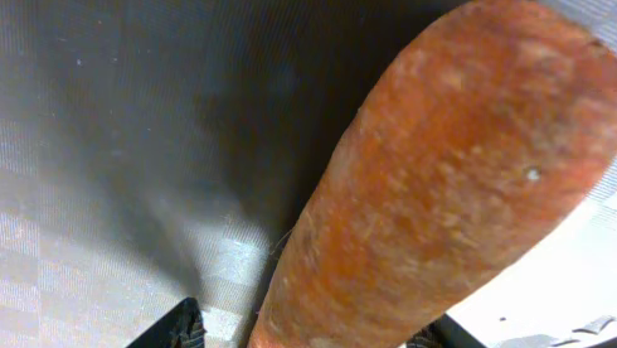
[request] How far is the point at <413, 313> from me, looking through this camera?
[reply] 2.5 inches
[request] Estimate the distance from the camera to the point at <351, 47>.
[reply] 2.5 inches
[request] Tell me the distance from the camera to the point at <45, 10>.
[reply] 2.4 inches
